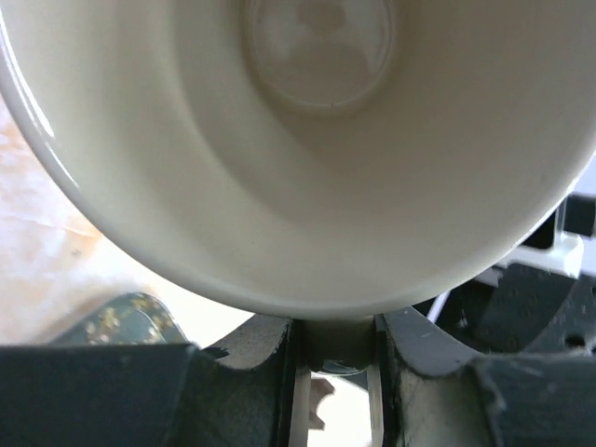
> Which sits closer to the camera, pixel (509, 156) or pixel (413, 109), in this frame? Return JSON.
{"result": "pixel (509, 156)"}
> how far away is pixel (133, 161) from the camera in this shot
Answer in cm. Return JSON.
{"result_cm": 8.9}
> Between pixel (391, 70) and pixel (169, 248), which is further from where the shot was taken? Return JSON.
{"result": "pixel (391, 70)"}
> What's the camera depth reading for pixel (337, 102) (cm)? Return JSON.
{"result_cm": 15.4}
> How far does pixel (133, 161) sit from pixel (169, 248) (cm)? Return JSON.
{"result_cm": 2.2}
